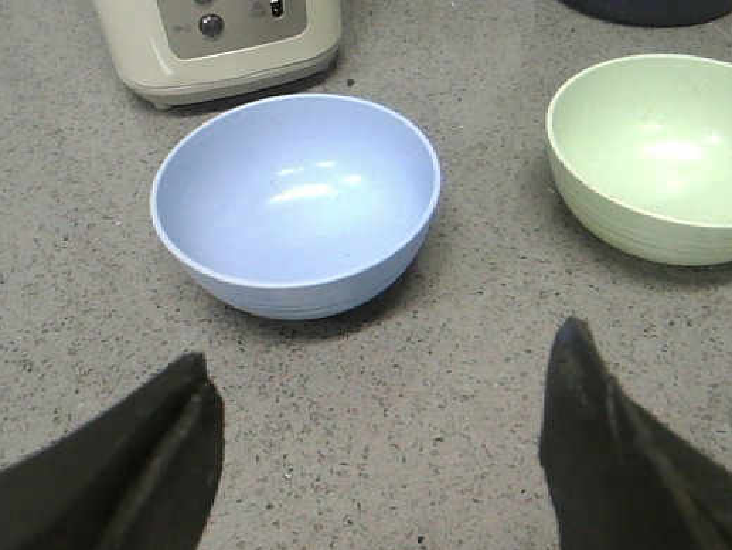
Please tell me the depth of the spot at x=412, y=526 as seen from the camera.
about 27.1 cm
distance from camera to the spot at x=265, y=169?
about 37.8 cm
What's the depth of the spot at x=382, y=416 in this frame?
about 30.3 cm
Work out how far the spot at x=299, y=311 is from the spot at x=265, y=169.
about 10.9 cm
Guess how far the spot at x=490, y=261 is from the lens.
about 35.7 cm
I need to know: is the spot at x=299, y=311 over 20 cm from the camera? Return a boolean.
true
